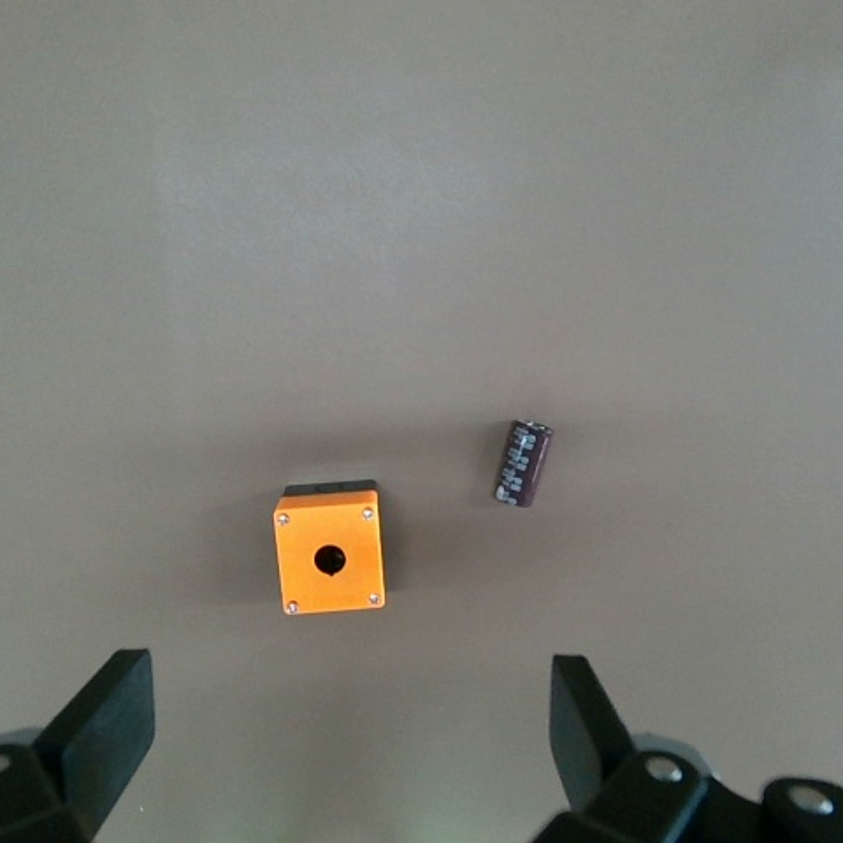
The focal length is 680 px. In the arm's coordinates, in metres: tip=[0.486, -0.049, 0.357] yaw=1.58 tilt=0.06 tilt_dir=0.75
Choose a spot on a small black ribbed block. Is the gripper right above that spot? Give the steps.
Small black ribbed block: pixel (524, 462)
Where the gripper would land: (366, 428)
Offset right in the picture ≈ 0.117 m
Offset up in the picture ≈ -0.024 m
Picture right, in the arm's axes = (cos(yaw), sin(yaw)) = (cos(1.58), sin(1.58)) = (-0.009, 1.000)
Picture up, in the arm's axes = (-sin(yaw), cos(yaw)) = (-1.000, -0.009)
Move = offset right × picture right + offset up × picture up = 0.117 × (-0.009, 1.000) + (-0.024) × (-1.000, -0.009) = (0.023, 0.117) m
New position = tip + move = (0.486, -0.049) + (0.023, 0.117) = (0.509, 0.068) m
Length of the move = √(0.023² + 0.117²) = 0.119 m
Lined up (within 0.02 m)? 0.119 ≥ 0.02, so no
